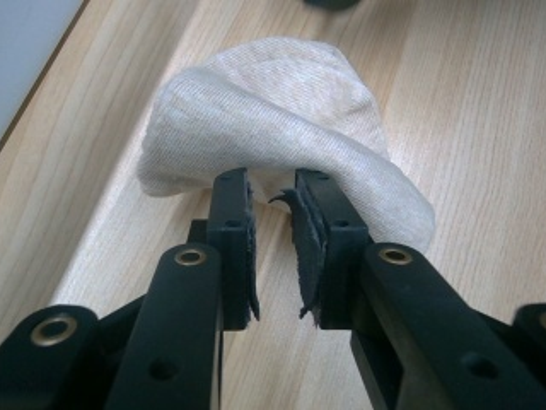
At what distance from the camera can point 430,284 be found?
0.068 m

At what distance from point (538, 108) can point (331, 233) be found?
0.495ft

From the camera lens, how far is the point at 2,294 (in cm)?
12.4

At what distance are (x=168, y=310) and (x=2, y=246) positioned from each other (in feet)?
0.348

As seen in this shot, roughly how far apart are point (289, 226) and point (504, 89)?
0.391 feet

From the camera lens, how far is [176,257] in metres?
0.073

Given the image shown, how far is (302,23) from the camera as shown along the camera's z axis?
0.169 m

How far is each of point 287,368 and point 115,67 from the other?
0.452 ft

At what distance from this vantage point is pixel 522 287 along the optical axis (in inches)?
5.93

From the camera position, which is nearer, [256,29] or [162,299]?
[162,299]

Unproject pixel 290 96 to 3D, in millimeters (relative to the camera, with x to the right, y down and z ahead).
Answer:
(6, -37, 128)

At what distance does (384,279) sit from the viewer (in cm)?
6.8

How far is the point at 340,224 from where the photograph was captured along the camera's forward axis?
3.16 inches

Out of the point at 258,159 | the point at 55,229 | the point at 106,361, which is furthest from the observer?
the point at 55,229

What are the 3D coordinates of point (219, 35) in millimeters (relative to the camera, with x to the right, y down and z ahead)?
(-24, -75, 162)

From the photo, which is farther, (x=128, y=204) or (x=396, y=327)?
(x=128, y=204)

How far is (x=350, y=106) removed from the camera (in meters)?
0.128

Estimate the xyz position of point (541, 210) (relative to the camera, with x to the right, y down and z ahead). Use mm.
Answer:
(110, 2, 160)

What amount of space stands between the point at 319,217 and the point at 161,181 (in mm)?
56

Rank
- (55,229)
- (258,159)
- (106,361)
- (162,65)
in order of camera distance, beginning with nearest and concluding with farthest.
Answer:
(106,361), (258,159), (55,229), (162,65)

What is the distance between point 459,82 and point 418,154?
4.2 centimetres

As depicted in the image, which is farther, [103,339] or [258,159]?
[258,159]

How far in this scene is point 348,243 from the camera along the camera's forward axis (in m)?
0.078
